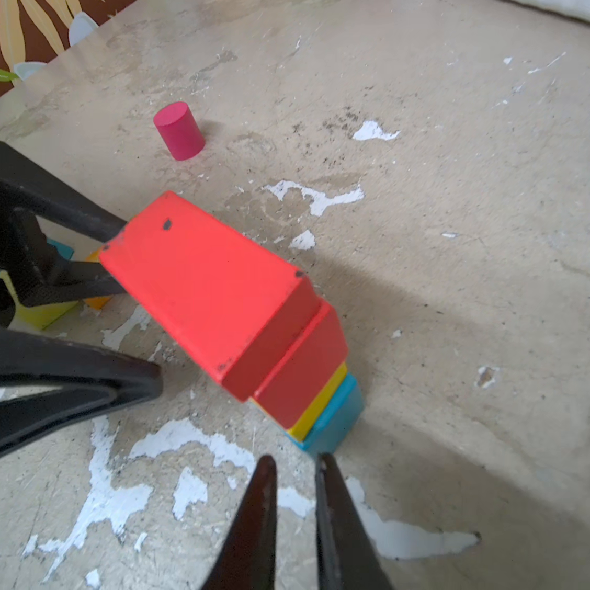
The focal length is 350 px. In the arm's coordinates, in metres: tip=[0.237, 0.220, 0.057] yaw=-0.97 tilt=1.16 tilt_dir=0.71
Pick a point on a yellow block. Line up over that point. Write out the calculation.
Yellow block: pixel (298, 431)
Spot straight below the gripper: (322, 504)
Offset right in the image ≈ 0.000 m
Offset up in the image ≈ 0.014 m
Image right, in the arm's axes = (cos(yaw), sin(yaw)) = (cos(-0.97), sin(-0.97)) = (0.565, -0.825)
Image up, in the arm's axes = (-sin(yaw), cos(yaw)) = (0.825, 0.565)
Move = offset right * image right + offset up * image up = 0.000 * (0.565, -0.825) + 0.014 * (0.825, 0.565) = (0.012, 0.008) m
Goal = tip + move = (0.237, 0.220) + (0.012, 0.008) = (0.249, 0.228) m
Distance to move = sqrt(0.012^2 + 0.008^2) = 0.014 m
Lined up already (within 0.02 m)? 0.014 < 0.02, so yes
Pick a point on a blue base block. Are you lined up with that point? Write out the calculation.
Blue base block: pixel (343, 410)
Spot straight below the gripper: (322, 504)
Offset right in the image ≈ 0.014 m
Offset up in the image ≈ 0.024 m
Image right, in the arm's axes = (cos(yaw), sin(yaw)) = (cos(-0.97), sin(-0.97)) = (0.565, -0.825)
Image up, in the arm's axes = (-sin(yaw), cos(yaw)) = (0.825, 0.565)
Move = offset right * image right + offset up * image up = 0.014 * (0.565, -0.825) + 0.024 * (0.825, 0.565) = (0.028, 0.002) m
Goal = tip + move = (0.237, 0.220) + (0.028, 0.002) = (0.265, 0.222) m
Distance to move = sqrt(0.028^2 + 0.002^2) = 0.028 m
Lined up (within 0.02 m)? 0.028 >= 0.02, so no
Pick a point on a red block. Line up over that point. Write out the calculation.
Red block: pixel (236, 303)
Spot straight below the gripper: (322, 504)
Offset right in the image ≈ -0.002 m
Offset up in the image ≈ 0.026 m
Image right, in the arm's axes = (cos(yaw), sin(yaw)) = (cos(-0.97), sin(-0.97)) = (0.565, -0.825)
Image up, in the arm's axes = (-sin(yaw), cos(yaw)) = (0.825, 0.565)
Move = offset right * image right + offset up * image up = -0.002 * (0.565, -0.825) + 0.026 * (0.825, 0.565) = (0.020, 0.016) m
Goal = tip + move = (0.237, 0.220) + (0.020, 0.016) = (0.257, 0.236) m
Distance to move = sqrt(0.020^2 + 0.016^2) = 0.026 m
Lined up already (within 0.02 m)? 0.026 >= 0.02, so no
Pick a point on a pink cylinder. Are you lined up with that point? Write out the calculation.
Pink cylinder: pixel (173, 120)
Spot straight below the gripper: (322, 504)
Offset right in the image ≈ -0.093 m
Offset up in the image ≈ 0.232 m
Image right, in the arm's axes = (cos(yaw), sin(yaw)) = (cos(-0.97), sin(-0.97)) = (0.565, -0.825)
Image up, in the arm's axes = (-sin(yaw), cos(yaw)) = (0.825, 0.565)
Move = offset right * image right + offset up * image up = -0.093 * (0.565, -0.825) + 0.232 * (0.825, 0.565) = (0.139, 0.208) m
Goal = tip + move = (0.237, 0.220) + (0.139, 0.208) = (0.376, 0.428) m
Distance to move = sqrt(0.139^2 + 0.208^2) = 0.250 m
Lined up (within 0.02 m)? 0.250 >= 0.02, so no
